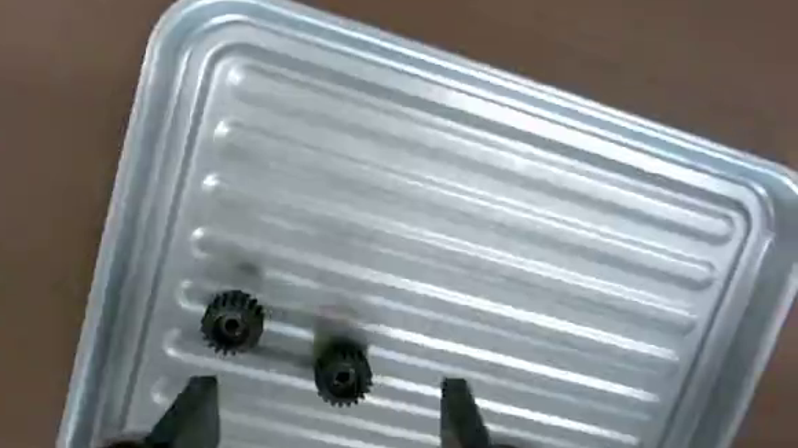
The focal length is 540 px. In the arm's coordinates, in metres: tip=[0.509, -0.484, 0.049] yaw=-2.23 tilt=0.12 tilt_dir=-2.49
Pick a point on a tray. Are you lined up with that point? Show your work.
Tray: at (495, 231)
Where the gripper would land: (326, 339)
Offset right in the image ~ 0.065 m
Offset up in the image ~ 0.040 m
Image right, in the arm's axes = (cos(yaw), sin(yaw)) = (cos(-2.23), sin(-2.23)) = (-0.612, -0.790)
Image up, in the arm's axes = (-sin(yaw), cos(yaw)) = (0.790, -0.612)
Move = offset right * image right + offset up * image up = 0.065 * (-0.612, -0.790) + 0.040 * (0.790, -0.612) = (-0.008, -0.076) m
Goal = tip + move = (0.509, -0.484) + (-0.008, -0.076) = (0.501, -0.560) m
Distance to move = sqrt((-0.008)**2 + (-0.076)**2) = 0.076 m
Lined up (within 0.02 m)? 0.076 >= 0.02, so no
